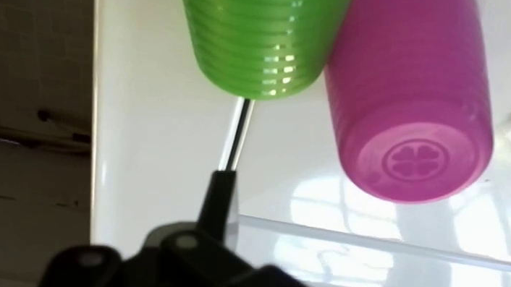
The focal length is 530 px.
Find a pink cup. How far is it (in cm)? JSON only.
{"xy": [409, 66], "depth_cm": 19.6}
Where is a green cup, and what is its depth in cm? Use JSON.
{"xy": [275, 1], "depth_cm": 17.1}
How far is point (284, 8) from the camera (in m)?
0.175
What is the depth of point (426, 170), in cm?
20.2
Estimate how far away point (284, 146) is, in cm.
32.4
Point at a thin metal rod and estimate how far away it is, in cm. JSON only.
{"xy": [238, 134], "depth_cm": 31.9}
